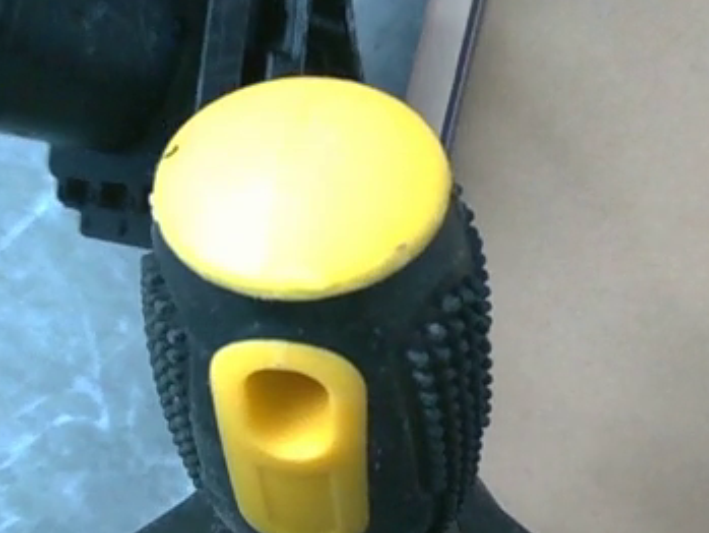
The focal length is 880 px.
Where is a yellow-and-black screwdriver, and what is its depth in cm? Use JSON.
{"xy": [311, 271], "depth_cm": 6.4}
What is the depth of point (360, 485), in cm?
7.7
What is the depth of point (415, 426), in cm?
7.5
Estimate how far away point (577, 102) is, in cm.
28.2
